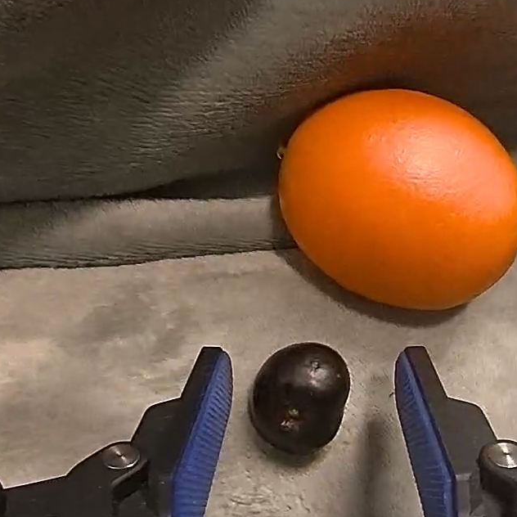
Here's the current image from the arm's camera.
dist the dark round fruit seen at (303, 383) to the orange seen at (398, 195): 5 cm.
the dark round fruit seen at (303, 383) depth from viewpoint: 11 cm.
width across the dark round fruit seen at (303, 383): 2 cm.
